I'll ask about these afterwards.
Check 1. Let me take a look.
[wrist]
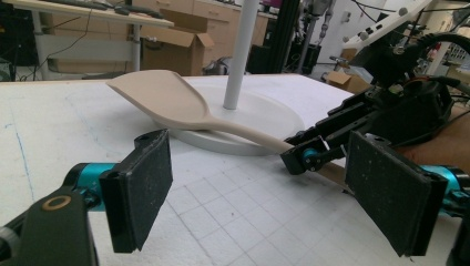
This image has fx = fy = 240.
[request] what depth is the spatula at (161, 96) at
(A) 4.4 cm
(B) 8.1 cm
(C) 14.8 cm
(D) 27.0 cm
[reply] (D)
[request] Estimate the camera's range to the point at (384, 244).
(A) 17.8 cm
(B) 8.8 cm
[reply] (A)
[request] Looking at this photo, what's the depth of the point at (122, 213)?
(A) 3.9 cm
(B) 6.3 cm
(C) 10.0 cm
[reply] (B)
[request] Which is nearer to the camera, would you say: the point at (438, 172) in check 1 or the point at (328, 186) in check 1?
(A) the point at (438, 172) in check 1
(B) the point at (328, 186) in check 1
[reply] (A)
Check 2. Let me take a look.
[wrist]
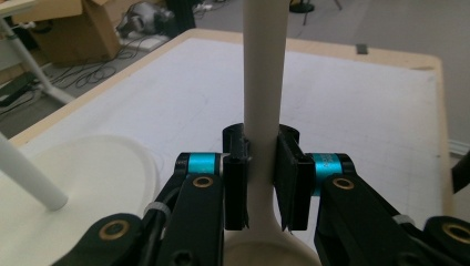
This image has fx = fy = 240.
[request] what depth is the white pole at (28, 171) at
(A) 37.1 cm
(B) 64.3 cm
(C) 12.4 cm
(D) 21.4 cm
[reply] (D)
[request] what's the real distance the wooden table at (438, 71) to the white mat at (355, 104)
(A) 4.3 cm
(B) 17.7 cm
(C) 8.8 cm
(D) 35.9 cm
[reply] (B)
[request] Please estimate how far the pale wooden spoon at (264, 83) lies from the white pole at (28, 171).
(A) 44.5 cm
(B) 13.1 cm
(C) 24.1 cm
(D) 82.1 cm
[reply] (C)
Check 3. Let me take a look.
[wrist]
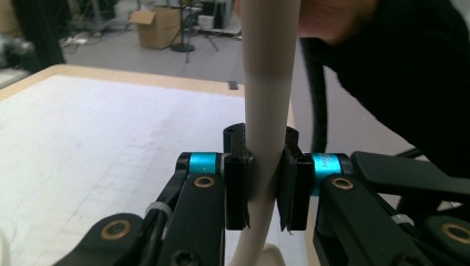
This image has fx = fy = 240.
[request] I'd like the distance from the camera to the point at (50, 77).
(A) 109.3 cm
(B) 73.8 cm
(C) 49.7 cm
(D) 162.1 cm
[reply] (C)
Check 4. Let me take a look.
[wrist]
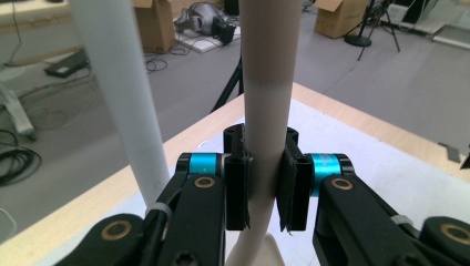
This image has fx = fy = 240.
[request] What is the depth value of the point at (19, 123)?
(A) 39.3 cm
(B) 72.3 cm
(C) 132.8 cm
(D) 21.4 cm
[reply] (C)
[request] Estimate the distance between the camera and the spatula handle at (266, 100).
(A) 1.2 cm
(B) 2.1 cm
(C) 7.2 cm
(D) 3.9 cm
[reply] (C)
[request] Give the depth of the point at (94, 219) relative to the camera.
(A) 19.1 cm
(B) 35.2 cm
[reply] (B)
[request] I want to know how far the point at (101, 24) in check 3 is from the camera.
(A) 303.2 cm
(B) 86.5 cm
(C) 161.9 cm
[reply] (A)
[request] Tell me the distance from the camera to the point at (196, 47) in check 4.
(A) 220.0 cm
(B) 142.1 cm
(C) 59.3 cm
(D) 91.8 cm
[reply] (A)
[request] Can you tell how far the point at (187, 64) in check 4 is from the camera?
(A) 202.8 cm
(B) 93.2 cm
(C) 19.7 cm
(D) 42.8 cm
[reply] (A)
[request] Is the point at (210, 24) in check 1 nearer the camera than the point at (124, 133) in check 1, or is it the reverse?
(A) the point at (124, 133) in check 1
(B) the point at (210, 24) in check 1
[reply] (A)
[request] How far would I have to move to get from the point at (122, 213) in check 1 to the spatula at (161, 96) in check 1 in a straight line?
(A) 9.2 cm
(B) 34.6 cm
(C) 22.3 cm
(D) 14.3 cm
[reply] (C)
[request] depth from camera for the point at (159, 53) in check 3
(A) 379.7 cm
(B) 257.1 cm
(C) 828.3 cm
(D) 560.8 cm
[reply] (B)
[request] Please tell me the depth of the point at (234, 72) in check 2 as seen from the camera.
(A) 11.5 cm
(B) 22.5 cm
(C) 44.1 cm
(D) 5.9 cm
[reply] (C)
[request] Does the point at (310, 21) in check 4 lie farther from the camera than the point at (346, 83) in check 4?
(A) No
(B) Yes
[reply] (B)
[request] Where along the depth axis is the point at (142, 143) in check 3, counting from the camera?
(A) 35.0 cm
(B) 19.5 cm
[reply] (A)
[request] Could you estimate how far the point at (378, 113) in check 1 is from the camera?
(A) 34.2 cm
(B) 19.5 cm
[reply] (B)
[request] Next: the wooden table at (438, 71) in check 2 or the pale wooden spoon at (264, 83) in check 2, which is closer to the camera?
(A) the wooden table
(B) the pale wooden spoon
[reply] (B)
